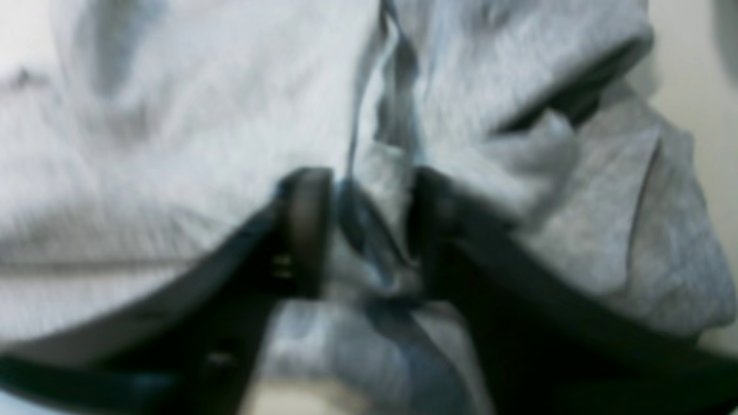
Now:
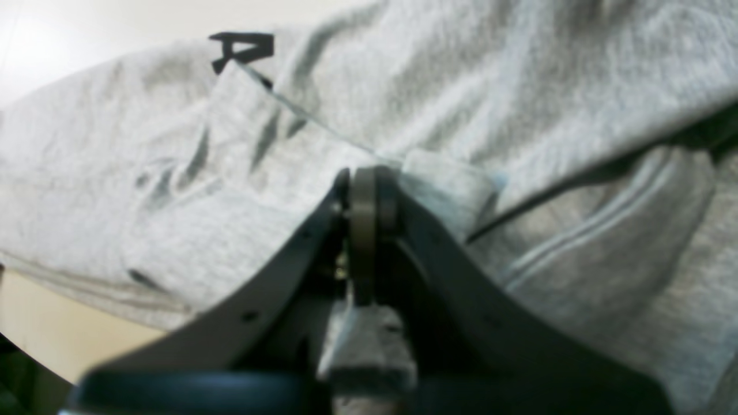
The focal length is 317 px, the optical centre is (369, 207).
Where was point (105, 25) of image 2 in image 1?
out of view
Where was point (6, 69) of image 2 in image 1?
out of view
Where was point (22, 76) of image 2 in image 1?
out of view
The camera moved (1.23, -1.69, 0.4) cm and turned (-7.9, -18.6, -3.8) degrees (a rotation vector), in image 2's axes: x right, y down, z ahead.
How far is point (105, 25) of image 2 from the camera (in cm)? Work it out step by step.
Same point in image 1: out of view, so can't triangulate
Estimated depth ≈ 20.9 cm
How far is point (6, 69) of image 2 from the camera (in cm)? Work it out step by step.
Same point in image 1: out of view, so can't triangulate
Estimated depth ≈ 25.0 cm
